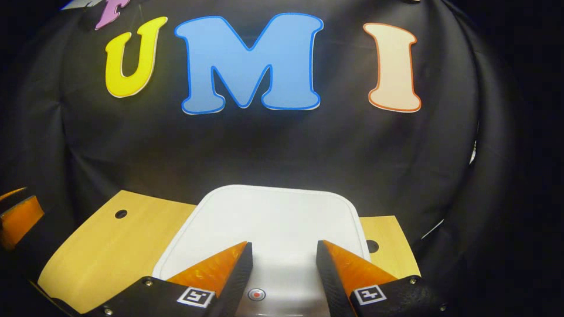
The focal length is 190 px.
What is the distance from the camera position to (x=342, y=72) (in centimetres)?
37.4

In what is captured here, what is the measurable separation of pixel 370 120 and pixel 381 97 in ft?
0.244

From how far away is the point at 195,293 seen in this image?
6.0 cm

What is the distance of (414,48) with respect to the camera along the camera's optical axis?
322 mm

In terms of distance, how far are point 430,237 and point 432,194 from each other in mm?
253

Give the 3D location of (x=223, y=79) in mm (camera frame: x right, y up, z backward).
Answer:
(-134, 205, -379)

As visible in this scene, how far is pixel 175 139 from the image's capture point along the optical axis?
456 mm

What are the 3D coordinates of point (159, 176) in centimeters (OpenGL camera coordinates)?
(-40.6, -6.3, -52.7)

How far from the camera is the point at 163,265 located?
12.4 cm

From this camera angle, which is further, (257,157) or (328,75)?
(257,157)

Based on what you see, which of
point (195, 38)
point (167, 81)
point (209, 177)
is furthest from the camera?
point (209, 177)

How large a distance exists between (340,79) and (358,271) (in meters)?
0.416

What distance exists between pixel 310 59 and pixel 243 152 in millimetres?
305

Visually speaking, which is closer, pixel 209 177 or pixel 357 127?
pixel 357 127

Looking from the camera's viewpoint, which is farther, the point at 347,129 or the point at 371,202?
the point at 371,202

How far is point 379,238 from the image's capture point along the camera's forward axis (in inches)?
19.00

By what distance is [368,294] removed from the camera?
59mm

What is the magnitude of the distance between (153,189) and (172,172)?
15.7 cm

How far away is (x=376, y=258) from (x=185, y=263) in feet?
1.611

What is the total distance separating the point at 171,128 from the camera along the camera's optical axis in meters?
0.441

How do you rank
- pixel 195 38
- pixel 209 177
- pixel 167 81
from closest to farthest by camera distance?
pixel 195 38
pixel 167 81
pixel 209 177

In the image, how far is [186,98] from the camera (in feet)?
1.313

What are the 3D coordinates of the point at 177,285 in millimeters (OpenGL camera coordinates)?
(-55, -73, -64)
